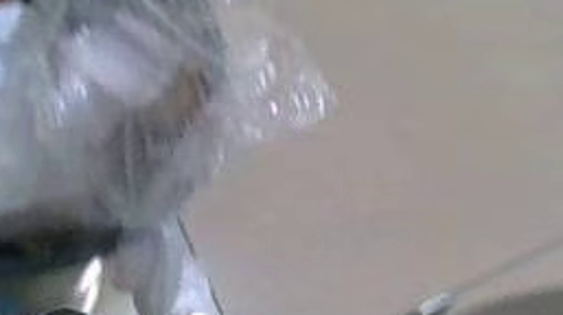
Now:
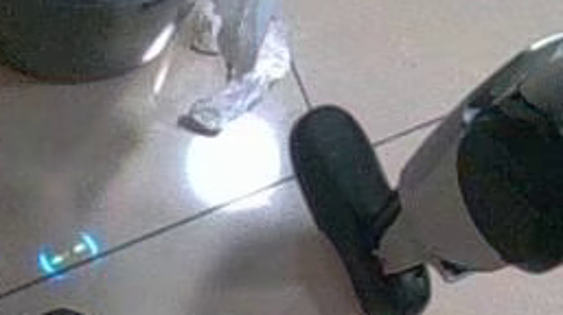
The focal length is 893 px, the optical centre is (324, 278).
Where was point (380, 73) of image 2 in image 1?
[298, 297]
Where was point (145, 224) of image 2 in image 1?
out of view
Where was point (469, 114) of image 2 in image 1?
out of view
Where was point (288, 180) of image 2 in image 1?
out of view
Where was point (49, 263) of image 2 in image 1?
out of view
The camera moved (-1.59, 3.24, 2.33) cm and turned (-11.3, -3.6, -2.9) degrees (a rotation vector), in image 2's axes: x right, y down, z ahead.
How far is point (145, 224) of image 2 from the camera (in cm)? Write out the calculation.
Match in image 1: out of view, so can't triangulate
Depth ≈ 63.8 cm
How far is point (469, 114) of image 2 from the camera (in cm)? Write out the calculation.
Match in image 1: out of view, so can't triangulate
Depth ≈ 40.5 cm
